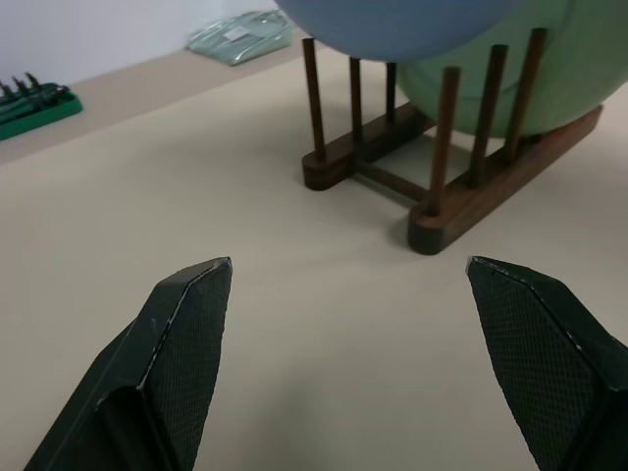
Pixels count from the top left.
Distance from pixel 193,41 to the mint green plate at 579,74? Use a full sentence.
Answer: The straight-line distance between the mint green plate at 579,74 and pixel 193,41 is 21.2in.
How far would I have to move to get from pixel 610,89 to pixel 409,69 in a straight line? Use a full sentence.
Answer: The 3D distance between pixel 610,89 and pixel 409,69 comes to 4.7in.
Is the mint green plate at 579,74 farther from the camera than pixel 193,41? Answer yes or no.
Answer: No.
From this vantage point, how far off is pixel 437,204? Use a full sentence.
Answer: The image puts pixel 437,204 at a depth of 8.2in.
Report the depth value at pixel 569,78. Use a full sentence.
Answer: Relative to the camera, pixel 569,78 sits at a depth of 8.0in.
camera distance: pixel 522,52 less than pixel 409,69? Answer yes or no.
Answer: Yes.
